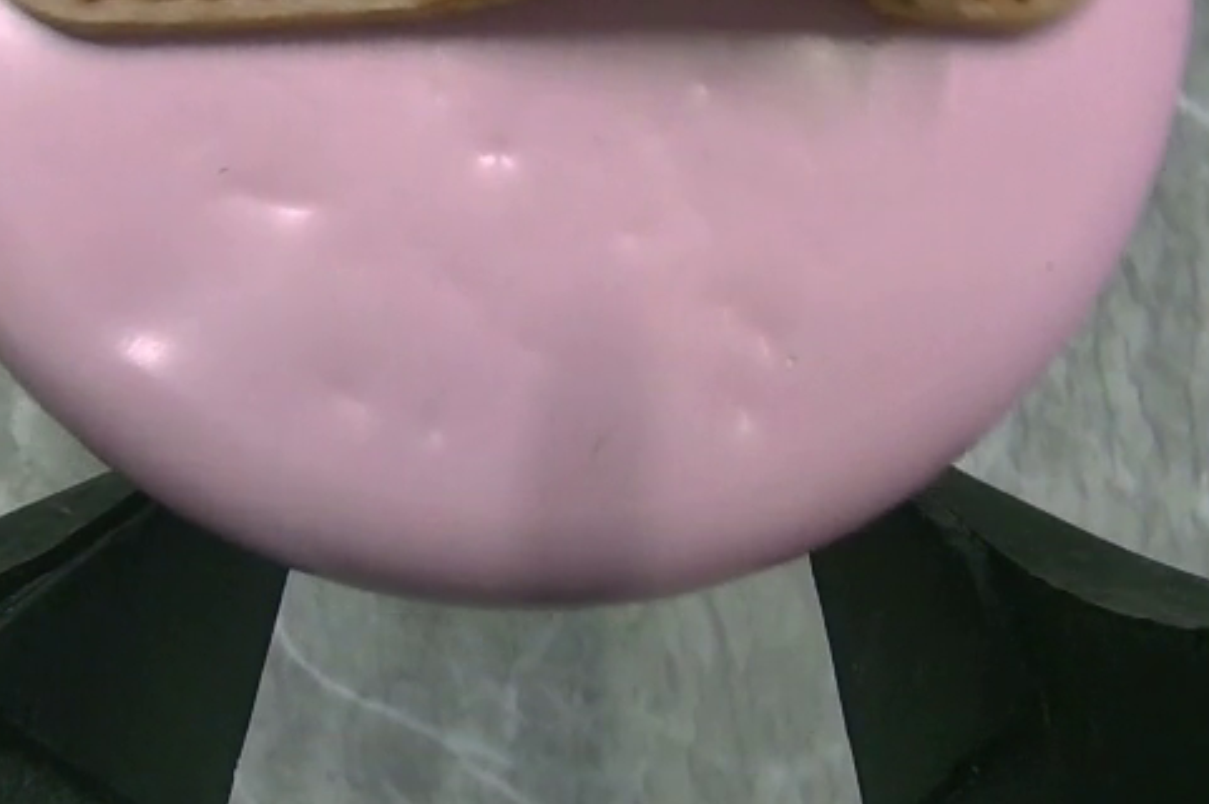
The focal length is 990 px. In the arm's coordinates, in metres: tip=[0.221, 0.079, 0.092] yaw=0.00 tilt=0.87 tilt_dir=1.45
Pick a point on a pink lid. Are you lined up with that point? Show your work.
Pink lid: at (516, 244)
Spot straight below the gripper: (546, 408)
Offset right in the image ≈ -0.011 m
Offset up in the image ≈ 0.022 m
Image right, in the arm's axes = (cos(yaw), sin(yaw)) = (cos(0.00), sin(0.00)) = (1.000, 0.000)
Image up, in the arm's axes = (-sin(yaw), cos(yaw)) = (0.000, 1.000)
Move = offset right × image right + offset up × image up = -0.011 × (1.000, 0.000) + 0.022 × (0.000, 1.000) = (-0.011, 0.022) m
Goal = tip + move = (0.221, 0.079) + (-0.011, 0.022) = (0.210, 0.101) m
Length of the move = √((-0.011)² + 0.022²) = 0.025 m
Lined up (within 0.02 m)? 0.025 ≥ 0.02, so no
